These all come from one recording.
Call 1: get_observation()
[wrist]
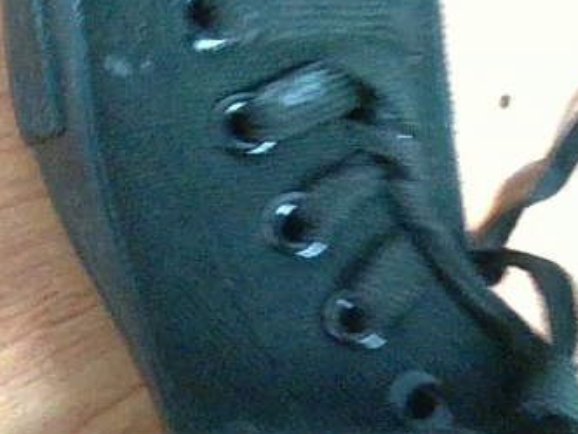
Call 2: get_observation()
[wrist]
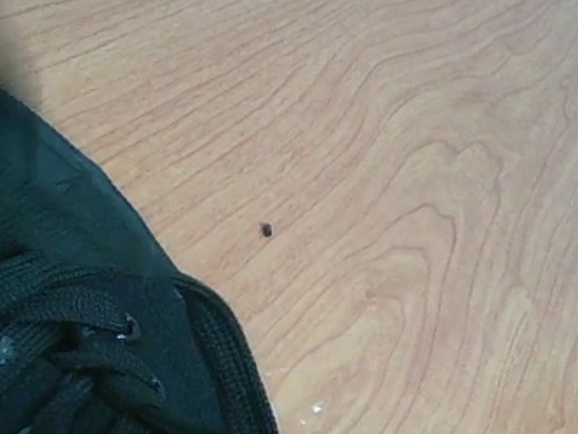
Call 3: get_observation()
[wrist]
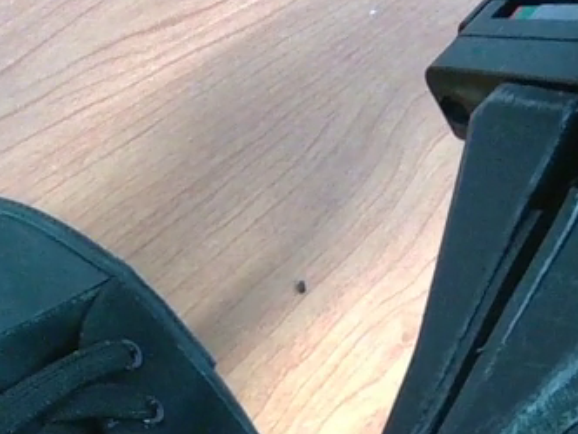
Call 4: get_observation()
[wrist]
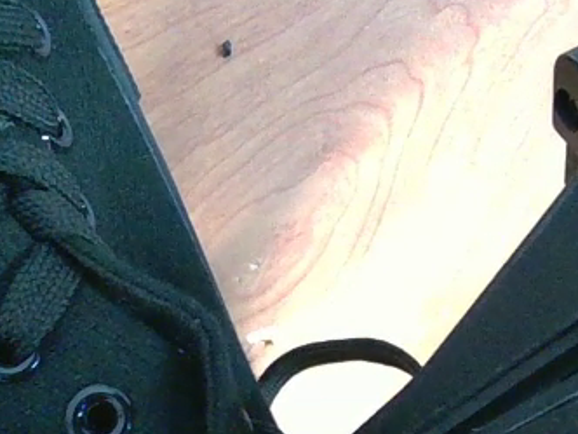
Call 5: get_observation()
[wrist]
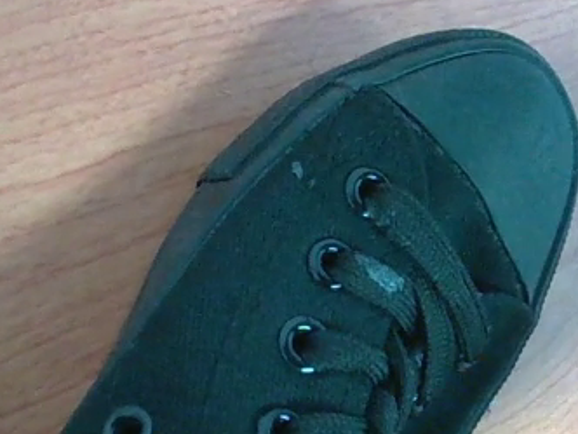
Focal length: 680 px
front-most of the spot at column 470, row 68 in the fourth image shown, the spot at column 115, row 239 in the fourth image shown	the spot at column 115, row 239 in the fourth image shown
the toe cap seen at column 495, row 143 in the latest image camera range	6 inches
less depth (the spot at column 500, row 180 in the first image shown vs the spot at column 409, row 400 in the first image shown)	the spot at column 409, row 400 in the first image shown
